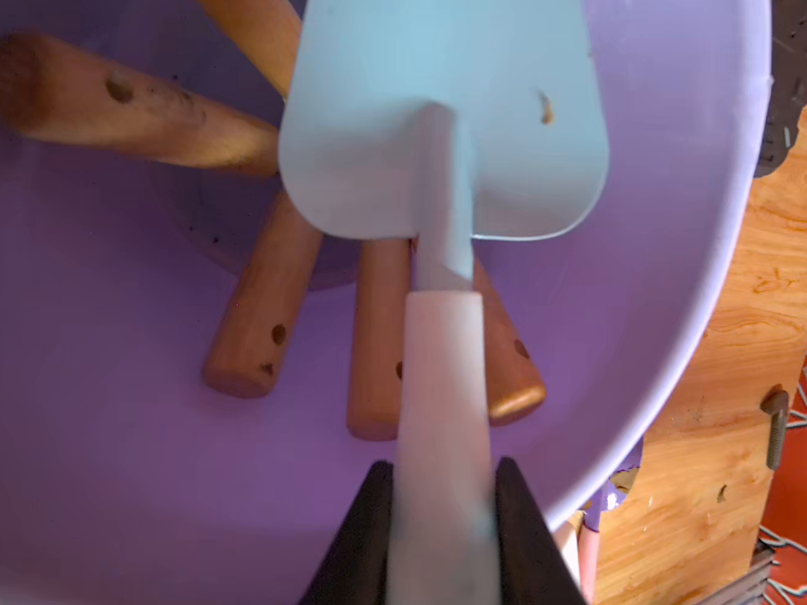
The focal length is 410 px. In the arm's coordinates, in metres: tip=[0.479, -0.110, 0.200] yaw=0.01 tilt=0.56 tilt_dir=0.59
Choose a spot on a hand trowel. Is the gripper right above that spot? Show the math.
Hand trowel: pixel (442, 86)
Where the gripper would land: (384, 406)
Gap right in the image ≈ 0.013 m
Gap up in the image ≈ 0.087 m
Image right, in the arm's axes = (cos(yaw), sin(yaw)) = (cos(0.01), sin(0.01)) = (1.000, 0.010)
Image up, in the arm's axes = (-sin(yaw), cos(yaw)) = (-0.010, 1.000)
Move = gap right × image right + gap up × image up = 0.013 × (1.000, 0.010) + 0.087 × (-0.010, 1.000) = (0.012, 0.087) m
Target = tip + move = (0.479, -0.110) + (0.012, 0.087) = (0.491, -0.023) m
Length of the move = √(0.012² + 0.087²) = 0.088 m
Lined up (within 0.02 m)? 0.088 ≥ 0.02, so no
